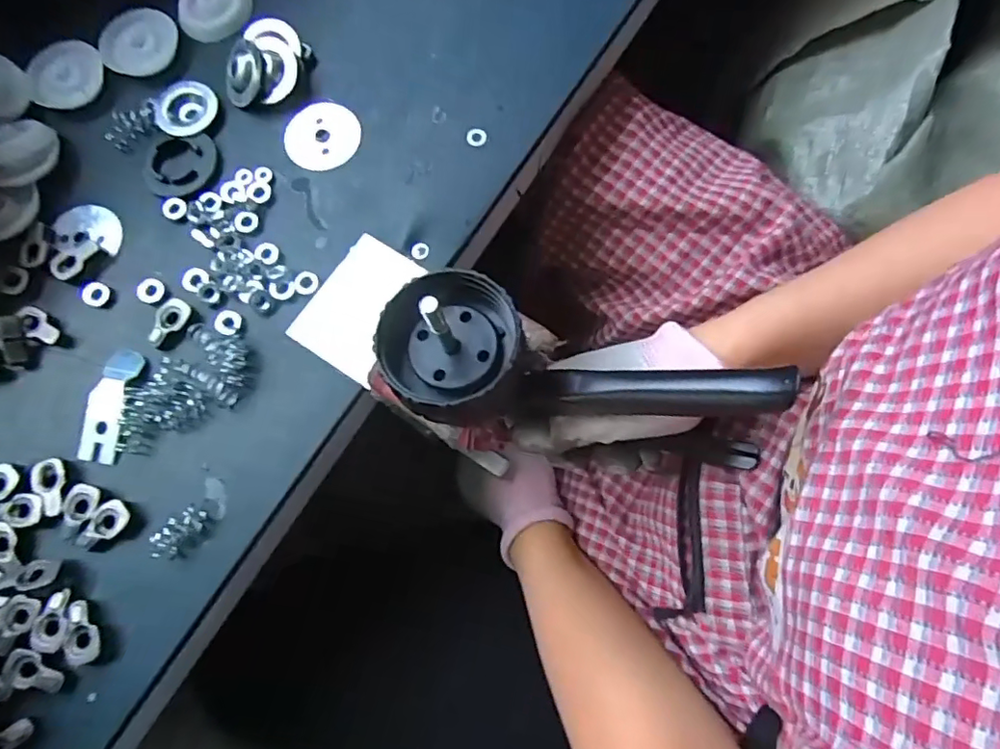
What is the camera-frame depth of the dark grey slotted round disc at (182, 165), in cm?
34.9
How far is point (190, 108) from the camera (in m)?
0.354
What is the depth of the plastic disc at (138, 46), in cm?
36.8
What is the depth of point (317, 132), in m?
0.347
